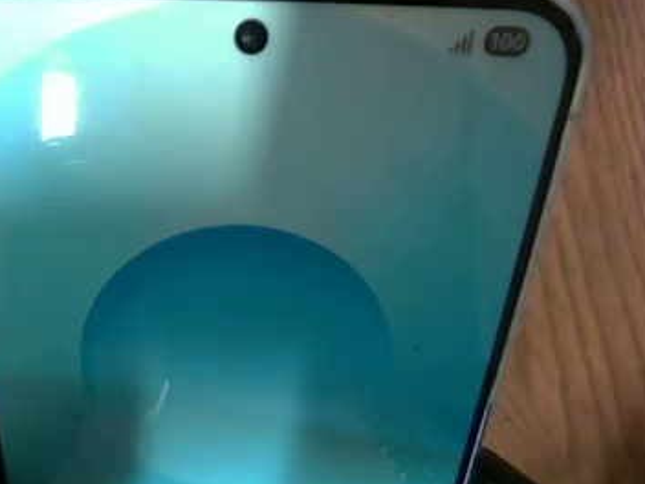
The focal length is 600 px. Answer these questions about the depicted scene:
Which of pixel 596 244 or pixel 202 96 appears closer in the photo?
pixel 202 96

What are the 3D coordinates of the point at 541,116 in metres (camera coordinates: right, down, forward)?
(0.024, -0.014, 0.071)

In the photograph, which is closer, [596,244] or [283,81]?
[283,81]

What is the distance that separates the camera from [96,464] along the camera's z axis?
3.13 inches

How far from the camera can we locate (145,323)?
0.238ft

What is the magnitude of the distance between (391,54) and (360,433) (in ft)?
0.164

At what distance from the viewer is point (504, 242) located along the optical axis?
3.01 inches

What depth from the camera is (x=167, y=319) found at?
73 mm

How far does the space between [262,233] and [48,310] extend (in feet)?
0.094

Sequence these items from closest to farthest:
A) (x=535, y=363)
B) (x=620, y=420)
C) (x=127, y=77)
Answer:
(x=127, y=77) < (x=535, y=363) < (x=620, y=420)

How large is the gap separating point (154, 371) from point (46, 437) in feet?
0.063

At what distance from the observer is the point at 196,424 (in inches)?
3.12

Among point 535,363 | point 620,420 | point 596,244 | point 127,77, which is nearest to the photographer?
point 127,77

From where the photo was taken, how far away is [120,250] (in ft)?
0.225

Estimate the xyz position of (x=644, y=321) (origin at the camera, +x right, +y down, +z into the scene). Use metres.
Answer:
(0.165, 0.043, 0.340)

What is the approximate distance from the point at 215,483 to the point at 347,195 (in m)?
0.046

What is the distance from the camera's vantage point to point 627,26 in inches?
10.42

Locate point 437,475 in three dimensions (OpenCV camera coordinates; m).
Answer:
(0.016, 0.034, 0.089)

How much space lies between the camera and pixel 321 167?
0.226ft

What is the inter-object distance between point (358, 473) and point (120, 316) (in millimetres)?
42

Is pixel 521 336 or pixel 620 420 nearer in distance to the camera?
pixel 521 336

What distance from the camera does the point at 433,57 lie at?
0.066 m
